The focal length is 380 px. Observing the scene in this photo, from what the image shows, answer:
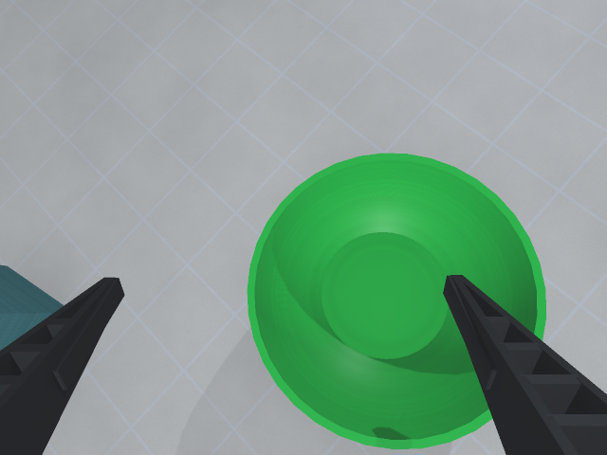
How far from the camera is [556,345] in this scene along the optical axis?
167 mm

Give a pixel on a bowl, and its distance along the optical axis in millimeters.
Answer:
(382, 297), 179 millimeters

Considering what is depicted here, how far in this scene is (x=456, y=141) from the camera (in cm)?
19.3

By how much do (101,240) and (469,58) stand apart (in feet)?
0.72

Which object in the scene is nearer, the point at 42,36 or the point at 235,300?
the point at 235,300

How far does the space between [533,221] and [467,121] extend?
0.06 m

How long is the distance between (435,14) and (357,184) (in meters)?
0.12

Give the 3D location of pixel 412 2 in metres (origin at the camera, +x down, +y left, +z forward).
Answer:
(-0.125, -0.060, 0.213)

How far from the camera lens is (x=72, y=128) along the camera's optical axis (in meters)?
0.23

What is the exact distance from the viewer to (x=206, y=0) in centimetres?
23.5

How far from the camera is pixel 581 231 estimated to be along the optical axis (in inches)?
6.90

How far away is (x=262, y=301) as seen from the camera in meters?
0.16

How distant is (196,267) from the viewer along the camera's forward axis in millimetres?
201

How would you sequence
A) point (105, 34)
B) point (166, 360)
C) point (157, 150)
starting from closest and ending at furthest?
point (166, 360) < point (157, 150) < point (105, 34)

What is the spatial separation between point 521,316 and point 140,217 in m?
0.19

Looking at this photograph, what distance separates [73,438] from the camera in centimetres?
19.2

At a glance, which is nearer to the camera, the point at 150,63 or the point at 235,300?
the point at 235,300

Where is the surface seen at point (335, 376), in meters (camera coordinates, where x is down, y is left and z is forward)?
(0.064, -0.014, 0.164)
